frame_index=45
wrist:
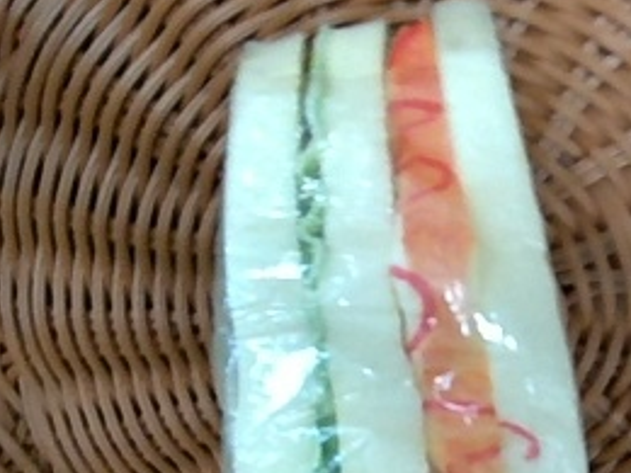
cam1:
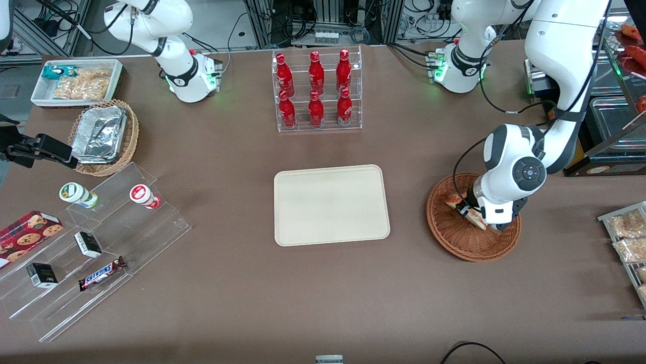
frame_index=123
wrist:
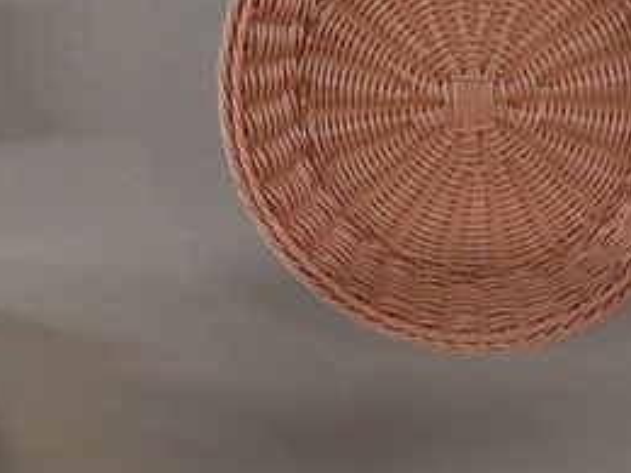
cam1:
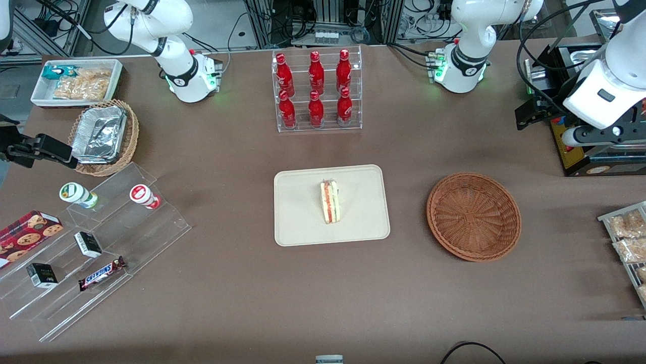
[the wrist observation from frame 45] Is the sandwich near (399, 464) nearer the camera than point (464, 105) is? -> yes
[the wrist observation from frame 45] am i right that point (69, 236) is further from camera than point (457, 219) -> yes
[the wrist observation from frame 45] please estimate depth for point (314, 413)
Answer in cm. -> about 12.9 cm
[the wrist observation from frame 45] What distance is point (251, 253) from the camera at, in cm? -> about 14.4 cm
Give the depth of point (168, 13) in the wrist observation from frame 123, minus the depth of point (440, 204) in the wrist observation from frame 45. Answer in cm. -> 48.4 cm
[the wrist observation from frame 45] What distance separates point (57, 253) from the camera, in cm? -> about 22.6 cm
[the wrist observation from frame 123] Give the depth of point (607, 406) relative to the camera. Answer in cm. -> about 61.0 cm
